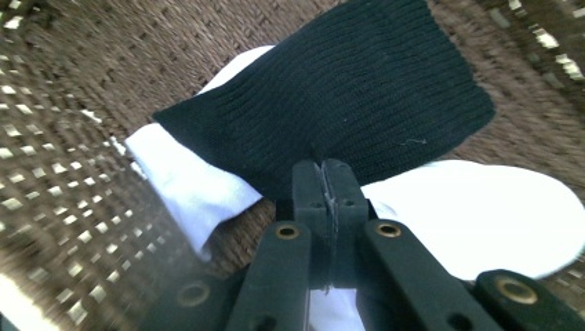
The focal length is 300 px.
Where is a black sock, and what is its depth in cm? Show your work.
Position in the image: (345, 97)
Edges: (234, 172), (452, 42)
Apparent size = sqrt((452 - 234)**2 + (172 - 42)**2) = 254 px
Real size ~ 16.0 cm
Depth = focal length * real size / apparent size = 300 * 16.0 / 254 = 18.9 cm
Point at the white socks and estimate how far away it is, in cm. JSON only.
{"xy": [483, 213], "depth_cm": 18.9}
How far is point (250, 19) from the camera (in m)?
0.196
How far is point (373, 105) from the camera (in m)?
0.178
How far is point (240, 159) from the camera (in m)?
0.189
